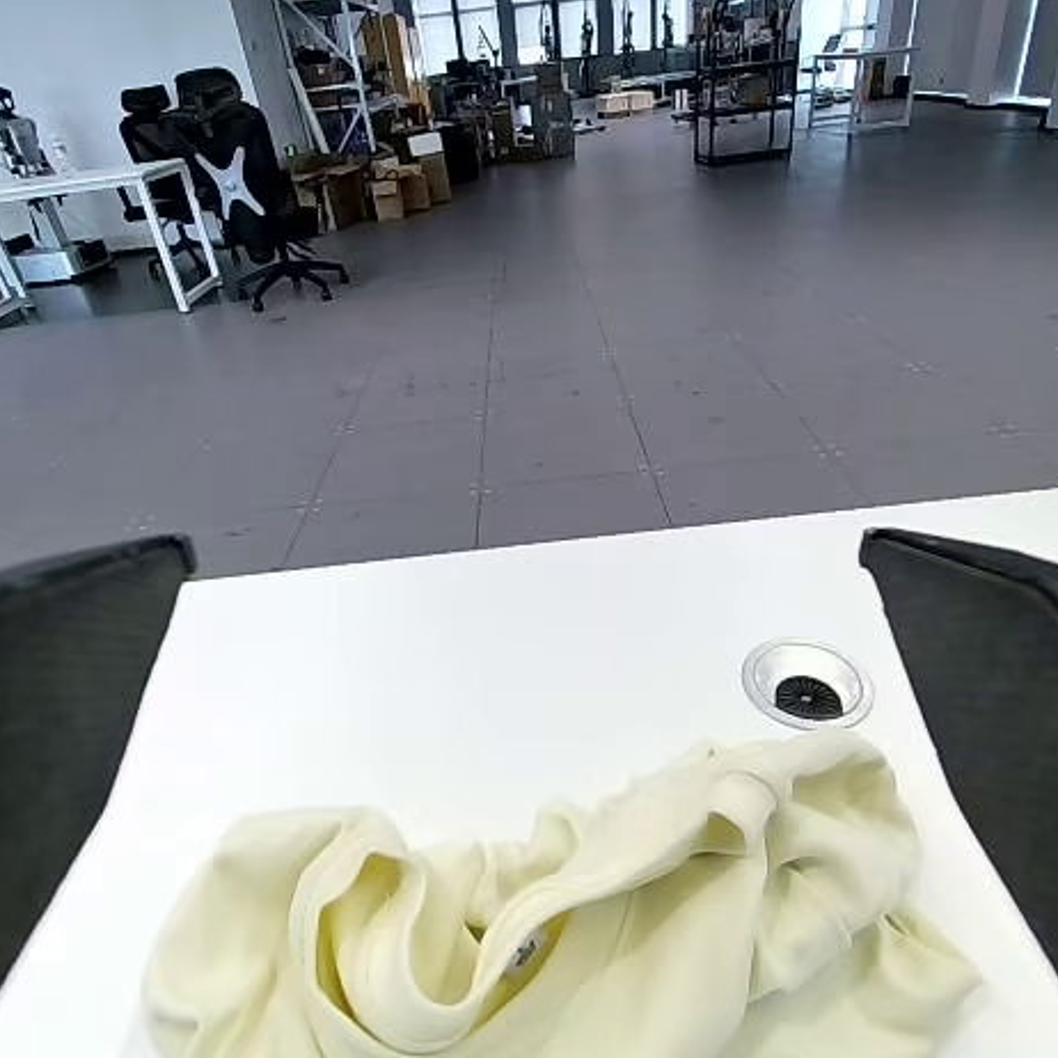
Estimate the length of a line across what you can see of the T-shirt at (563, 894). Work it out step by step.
Actual span ≈ 29.4 cm
Endpoints: (182, 894), (905, 894)
Span in pixels = 905 - 182 = 723 px
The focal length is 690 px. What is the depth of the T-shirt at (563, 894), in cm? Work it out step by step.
Distance from the camera = focal length * actual span / span in pixels = 690 * 29.4 / 723 = 28.1 cm
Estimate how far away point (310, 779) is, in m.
0.35
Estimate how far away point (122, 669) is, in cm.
8.2
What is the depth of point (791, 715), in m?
0.35
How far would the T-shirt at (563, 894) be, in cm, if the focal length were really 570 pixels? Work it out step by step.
Distance from the camera = focal length * actual span / span in pixels = 570 * 29.4 / 723 = 23.2 cm
